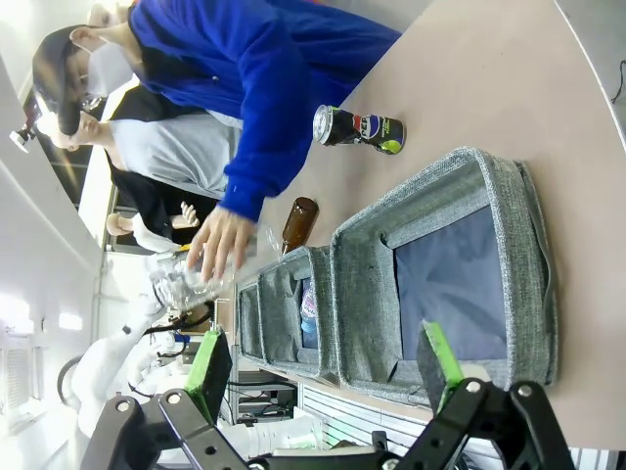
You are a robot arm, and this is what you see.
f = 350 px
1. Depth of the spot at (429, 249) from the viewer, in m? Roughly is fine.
around 0.43 metres
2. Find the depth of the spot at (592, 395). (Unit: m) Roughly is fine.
around 0.21 metres
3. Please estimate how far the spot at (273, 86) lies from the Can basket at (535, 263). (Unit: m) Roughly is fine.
around 0.45 metres
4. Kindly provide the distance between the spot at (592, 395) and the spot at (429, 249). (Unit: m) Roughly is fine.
around 0.27 metres
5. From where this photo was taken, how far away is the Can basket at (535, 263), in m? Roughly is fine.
around 0.25 metres
